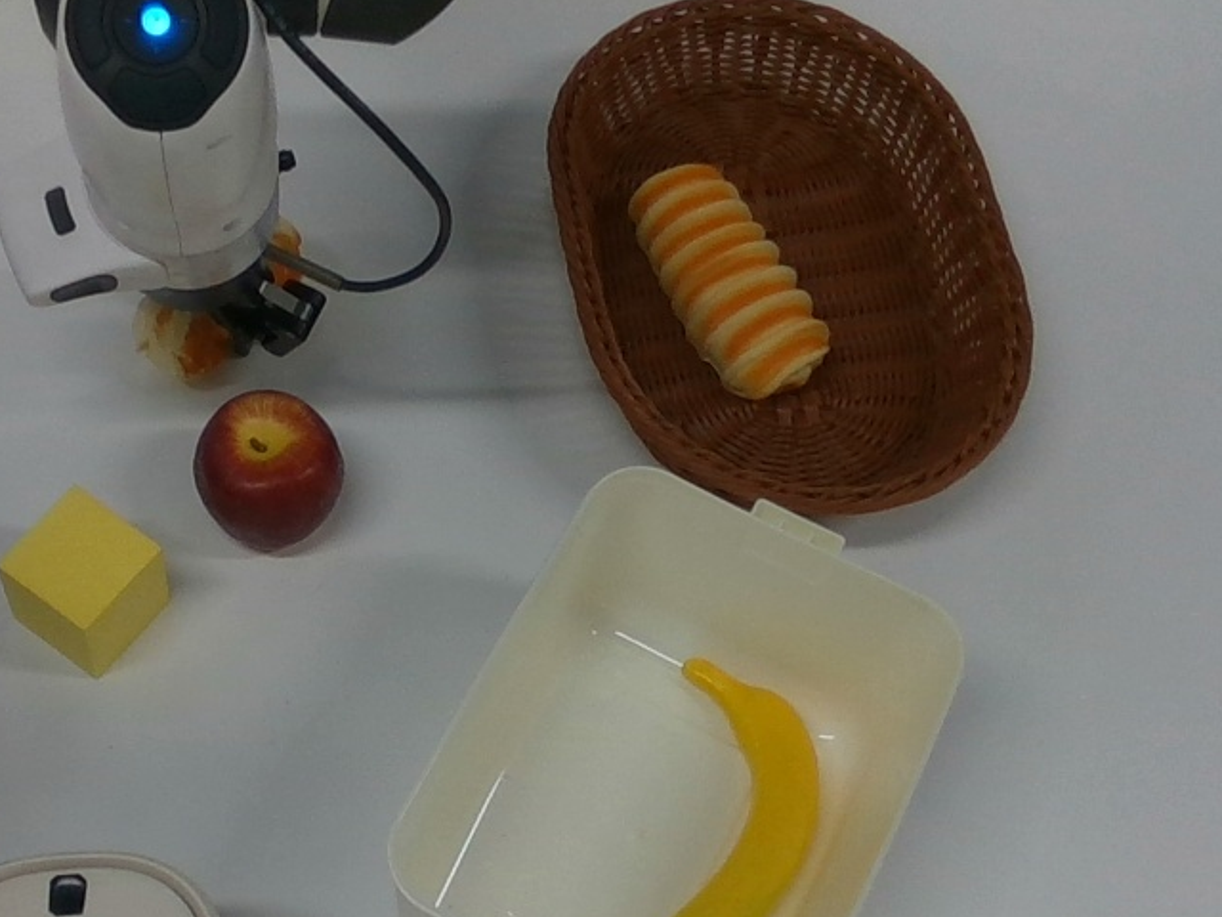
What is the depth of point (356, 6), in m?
0.701
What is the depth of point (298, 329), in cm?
88.1
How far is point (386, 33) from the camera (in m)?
0.720
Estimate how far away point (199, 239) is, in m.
0.740
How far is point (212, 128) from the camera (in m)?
0.645
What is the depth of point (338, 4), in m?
0.702
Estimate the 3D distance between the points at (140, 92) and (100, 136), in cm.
2.7
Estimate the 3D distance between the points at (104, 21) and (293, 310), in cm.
26.7
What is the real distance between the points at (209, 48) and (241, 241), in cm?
13.5
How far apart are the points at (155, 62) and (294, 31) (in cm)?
11.5
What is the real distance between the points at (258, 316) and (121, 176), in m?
0.264
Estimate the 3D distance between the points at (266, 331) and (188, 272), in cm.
16.0
